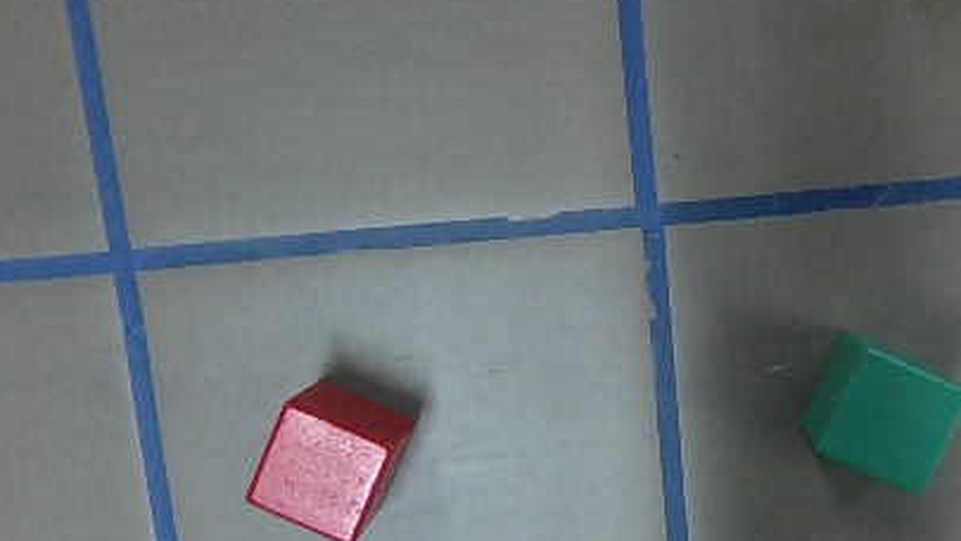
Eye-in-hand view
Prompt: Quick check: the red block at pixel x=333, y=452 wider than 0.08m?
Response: No.

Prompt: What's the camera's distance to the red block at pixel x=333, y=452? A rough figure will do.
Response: 0.46m.

